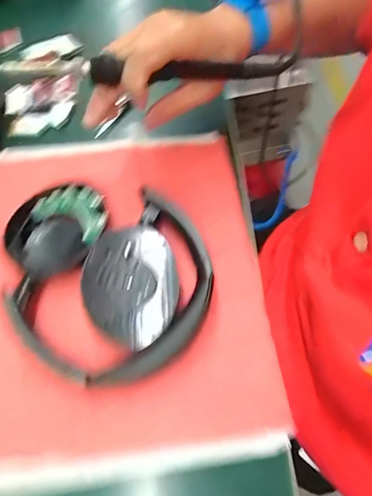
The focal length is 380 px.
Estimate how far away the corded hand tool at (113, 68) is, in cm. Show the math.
Edge pixels: (89, 68), (287, 69)
True span across the view ≈ 14.8 cm
Apparent span = √((287 - 89)² + (69 - 68)²) = 198 px
Depth = focal length × true span / apparent span = 380 × 14.8 / 198 = 28.4 cm
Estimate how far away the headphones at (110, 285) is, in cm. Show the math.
Edge pixels: (5, 294), (212, 294)
True span across the view ≈ 16.1 cm
Apparent span = 212 - 5 = 207 px
Depth = focal length × true span / apparent span = 380 × 16.1 / 207 = 29.6 cm
